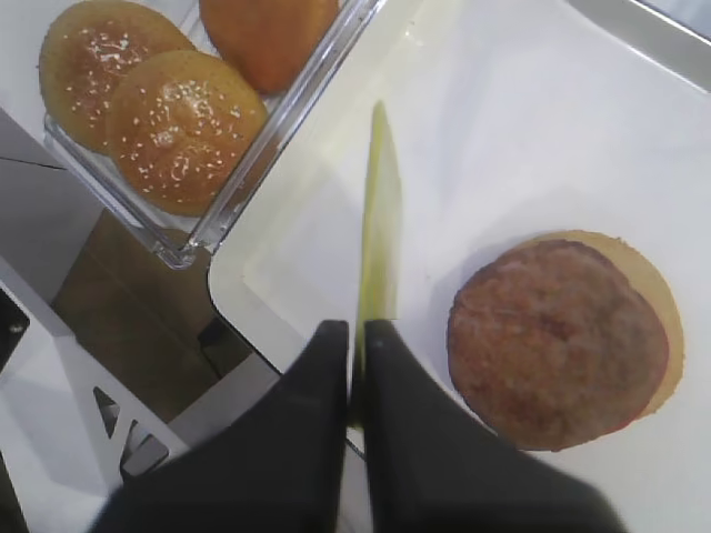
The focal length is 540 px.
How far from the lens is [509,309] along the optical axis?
24.8 centimetres

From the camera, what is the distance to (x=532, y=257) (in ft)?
0.798

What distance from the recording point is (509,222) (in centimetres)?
28.4

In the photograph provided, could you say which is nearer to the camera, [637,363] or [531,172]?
[637,363]

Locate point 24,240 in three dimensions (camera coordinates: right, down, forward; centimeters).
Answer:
(-77.1, -2.1, 126.5)

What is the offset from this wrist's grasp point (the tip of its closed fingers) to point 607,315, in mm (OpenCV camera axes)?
(106, 3, 109)

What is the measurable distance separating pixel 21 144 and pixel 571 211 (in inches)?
46.99

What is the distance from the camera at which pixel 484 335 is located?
0.252 meters

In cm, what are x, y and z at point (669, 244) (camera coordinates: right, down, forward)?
(14.7, -0.2, 25.8)

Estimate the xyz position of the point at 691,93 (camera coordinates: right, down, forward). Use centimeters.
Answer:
(15.6, -7.3, 25.6)

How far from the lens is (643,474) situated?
0.262 metres

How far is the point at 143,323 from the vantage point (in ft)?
4.487

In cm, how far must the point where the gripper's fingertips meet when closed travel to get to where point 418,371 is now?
3.2

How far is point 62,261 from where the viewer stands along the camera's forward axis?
1.396m

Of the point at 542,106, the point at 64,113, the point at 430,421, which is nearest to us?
the point at 430,421

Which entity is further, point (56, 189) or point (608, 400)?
point (56, 189)

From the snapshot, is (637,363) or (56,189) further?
(56,189)

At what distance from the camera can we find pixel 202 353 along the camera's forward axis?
130.7 centimetres

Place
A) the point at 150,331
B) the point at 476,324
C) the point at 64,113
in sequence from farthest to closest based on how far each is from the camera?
the point at 150,331, the point at 64,113, the point at 476,324

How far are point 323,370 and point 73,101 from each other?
0.930 ft

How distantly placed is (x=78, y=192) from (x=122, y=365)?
17.57 inches

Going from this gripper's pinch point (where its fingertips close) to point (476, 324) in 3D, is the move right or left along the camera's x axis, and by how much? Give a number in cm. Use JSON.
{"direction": "right", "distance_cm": 5.5}

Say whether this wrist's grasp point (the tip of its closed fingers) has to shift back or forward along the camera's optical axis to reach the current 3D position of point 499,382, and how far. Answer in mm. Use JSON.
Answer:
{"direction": "forward", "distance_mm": 126}

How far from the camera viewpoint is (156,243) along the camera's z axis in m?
0.312

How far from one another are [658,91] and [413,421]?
0.250 m

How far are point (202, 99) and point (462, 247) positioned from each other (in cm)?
16.1

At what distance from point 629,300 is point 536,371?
0.050 metres
